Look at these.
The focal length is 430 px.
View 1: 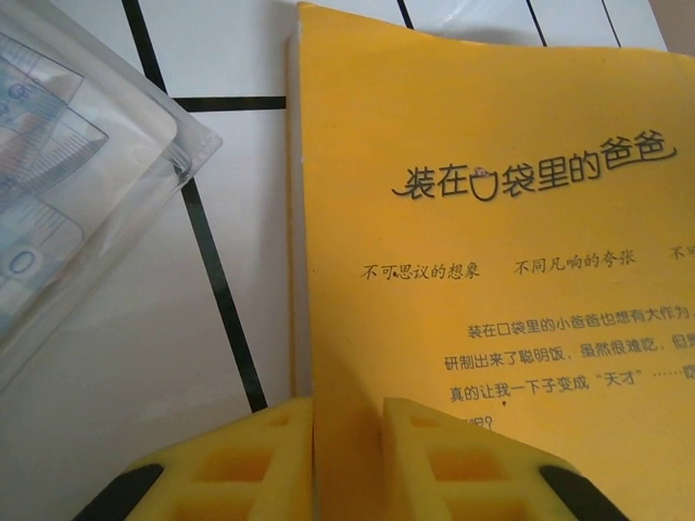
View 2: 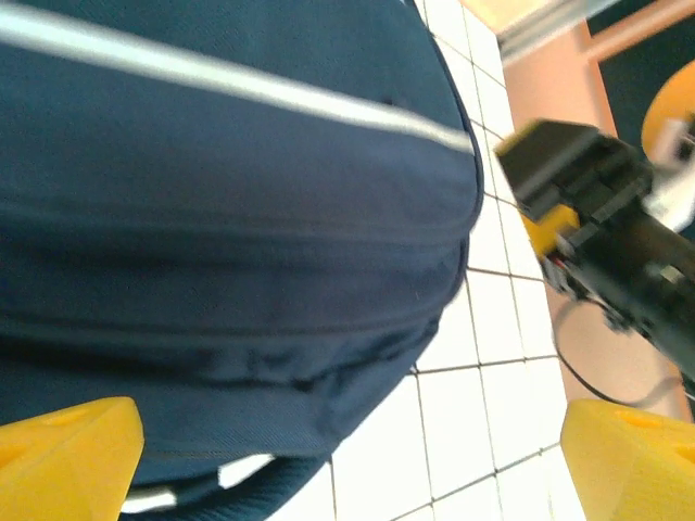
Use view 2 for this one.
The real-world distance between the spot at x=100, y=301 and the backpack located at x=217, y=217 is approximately 43 mm.
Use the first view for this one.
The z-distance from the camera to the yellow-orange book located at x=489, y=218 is 114 mm.
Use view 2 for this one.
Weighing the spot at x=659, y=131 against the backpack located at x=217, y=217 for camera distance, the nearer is the backpack located at x=217, y=217.
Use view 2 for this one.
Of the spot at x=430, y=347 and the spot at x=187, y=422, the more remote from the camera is the spot at x=430, y=347.
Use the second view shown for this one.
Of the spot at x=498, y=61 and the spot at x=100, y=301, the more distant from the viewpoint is the spot at x=498, y=61.
